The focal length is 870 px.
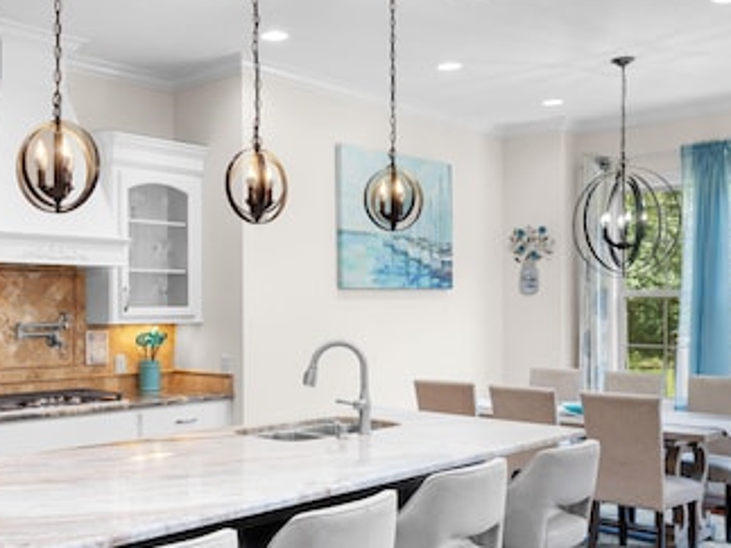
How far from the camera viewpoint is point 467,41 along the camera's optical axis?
5188mm

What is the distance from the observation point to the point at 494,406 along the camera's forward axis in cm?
515

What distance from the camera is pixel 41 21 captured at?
4.48 m

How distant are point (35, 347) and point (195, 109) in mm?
1837

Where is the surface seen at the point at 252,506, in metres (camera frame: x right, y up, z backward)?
(-0.30, -0.61, -2.25)

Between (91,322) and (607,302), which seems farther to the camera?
(607,302)

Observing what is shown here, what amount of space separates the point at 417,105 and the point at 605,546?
134 inches

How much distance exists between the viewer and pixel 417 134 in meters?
6.90

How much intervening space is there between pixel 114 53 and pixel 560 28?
2.54 metres

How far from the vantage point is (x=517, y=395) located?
5.06 meters

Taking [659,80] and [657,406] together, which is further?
[659,80]

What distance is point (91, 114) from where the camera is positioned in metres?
5.22

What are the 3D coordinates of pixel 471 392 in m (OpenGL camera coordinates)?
(0.62, -0.71, -5.26)

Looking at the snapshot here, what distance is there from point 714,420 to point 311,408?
95.7 inches

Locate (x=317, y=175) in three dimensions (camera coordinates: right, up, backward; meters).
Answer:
(-0.33, 0.66, -5.87)

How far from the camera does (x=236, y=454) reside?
295 cm

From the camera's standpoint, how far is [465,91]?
639 centimetres

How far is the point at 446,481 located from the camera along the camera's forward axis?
2660mm

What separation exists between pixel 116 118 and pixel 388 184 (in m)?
2.44

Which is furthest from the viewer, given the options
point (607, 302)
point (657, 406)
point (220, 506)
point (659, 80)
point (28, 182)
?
point (607, 302)

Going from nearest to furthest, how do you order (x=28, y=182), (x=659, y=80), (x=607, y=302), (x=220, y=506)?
(x=220, y=506), (x=28, y=182), (x=659, y=80), (x=607, y=302)

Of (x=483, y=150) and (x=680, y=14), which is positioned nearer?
(x=680, y=14)

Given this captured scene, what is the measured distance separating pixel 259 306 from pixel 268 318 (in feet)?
0.36
